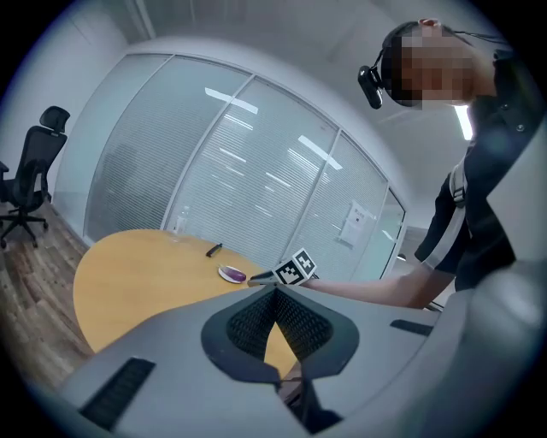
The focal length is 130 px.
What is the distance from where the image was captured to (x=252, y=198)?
3.573ft

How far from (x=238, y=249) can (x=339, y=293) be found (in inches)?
38.19

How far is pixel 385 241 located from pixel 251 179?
227.9 centimetres

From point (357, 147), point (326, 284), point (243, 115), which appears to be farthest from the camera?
point (357, 147)

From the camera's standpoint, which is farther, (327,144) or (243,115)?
(327,144)

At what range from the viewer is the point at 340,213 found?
134.6 cm

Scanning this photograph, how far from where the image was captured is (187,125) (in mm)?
840

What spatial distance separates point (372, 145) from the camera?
140.8 cm

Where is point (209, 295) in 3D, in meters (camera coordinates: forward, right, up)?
(0.438, -0.258, -0.303)

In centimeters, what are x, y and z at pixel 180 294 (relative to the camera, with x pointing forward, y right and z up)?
(36.0, -33.4, -26.7)

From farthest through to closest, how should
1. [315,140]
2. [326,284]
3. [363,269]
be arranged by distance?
[363,269], [315,140], [326,284]

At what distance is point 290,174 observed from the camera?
1.15m

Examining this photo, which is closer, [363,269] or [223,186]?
[223,186]

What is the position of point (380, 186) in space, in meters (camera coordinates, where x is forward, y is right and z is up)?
(1.511, 1.529, 0.475)

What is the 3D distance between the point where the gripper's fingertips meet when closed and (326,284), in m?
0.25

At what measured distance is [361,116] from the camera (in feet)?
4.30

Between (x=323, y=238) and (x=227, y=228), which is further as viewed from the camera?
(x=323, y=238)

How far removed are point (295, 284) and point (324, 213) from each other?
44.79 inches

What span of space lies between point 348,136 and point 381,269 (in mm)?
2202

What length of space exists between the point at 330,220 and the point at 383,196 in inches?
42.69

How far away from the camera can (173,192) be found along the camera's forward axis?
88.3cm

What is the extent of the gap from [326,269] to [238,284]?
1.14 meters

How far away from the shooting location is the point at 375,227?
1536 millimetres

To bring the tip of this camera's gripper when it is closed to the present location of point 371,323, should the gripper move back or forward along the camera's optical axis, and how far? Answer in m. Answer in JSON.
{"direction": "back", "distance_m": 0.061}

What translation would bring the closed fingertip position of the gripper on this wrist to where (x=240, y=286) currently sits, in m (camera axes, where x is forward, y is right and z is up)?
(0.500, -0.183, -0.290)

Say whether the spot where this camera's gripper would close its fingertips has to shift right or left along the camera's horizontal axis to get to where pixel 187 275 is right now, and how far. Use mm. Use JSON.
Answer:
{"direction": "left", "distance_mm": 394}

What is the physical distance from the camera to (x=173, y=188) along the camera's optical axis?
2.930 ft
